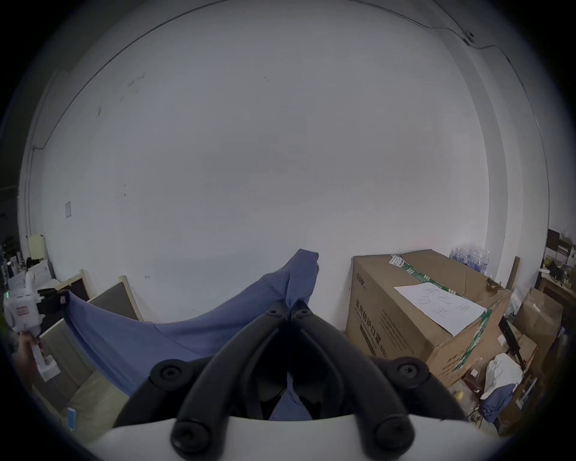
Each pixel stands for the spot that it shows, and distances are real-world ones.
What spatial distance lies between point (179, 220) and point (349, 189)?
868 mm

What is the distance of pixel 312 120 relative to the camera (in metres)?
0.693

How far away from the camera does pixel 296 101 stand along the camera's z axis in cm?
67.1

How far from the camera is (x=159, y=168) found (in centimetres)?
71.6

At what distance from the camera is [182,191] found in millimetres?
746

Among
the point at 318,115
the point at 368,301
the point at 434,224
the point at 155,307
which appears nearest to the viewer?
the point at 368,301

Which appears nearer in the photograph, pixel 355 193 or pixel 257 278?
pixel 355 193

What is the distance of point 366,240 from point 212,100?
107.8cm

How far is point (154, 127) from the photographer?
26.14 inches

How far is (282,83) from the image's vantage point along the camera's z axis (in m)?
0.648

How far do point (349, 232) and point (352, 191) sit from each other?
0.196m

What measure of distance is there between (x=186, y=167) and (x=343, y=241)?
2.846ft

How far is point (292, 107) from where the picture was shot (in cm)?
67.9

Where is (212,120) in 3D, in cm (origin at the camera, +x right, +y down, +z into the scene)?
(-37.4, -54.9, 68.1)

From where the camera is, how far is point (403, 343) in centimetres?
34.5

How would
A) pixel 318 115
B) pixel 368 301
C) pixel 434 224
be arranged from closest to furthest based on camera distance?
1. pixel 368 301
2. pixel 318 115
3. pixel 434 224

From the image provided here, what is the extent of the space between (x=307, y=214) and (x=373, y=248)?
0.400 metres

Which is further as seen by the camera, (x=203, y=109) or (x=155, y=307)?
(x=155, y=307)

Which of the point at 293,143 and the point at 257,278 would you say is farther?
the point at 257,278

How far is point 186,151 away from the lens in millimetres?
708

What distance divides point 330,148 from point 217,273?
843mm

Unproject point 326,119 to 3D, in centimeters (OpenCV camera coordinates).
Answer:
(18.5, -53.2, 69.2)

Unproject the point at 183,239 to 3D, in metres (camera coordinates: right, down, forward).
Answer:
(-0.551, 0.046, 0.794)
